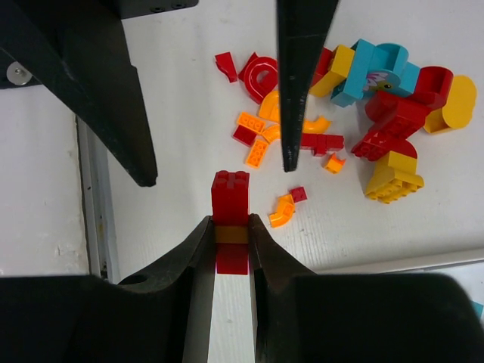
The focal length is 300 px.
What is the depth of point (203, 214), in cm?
34.4
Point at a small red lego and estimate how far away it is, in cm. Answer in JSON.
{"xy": [224, 60], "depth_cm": 35.2}
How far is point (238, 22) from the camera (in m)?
0.373
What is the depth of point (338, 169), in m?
0.341
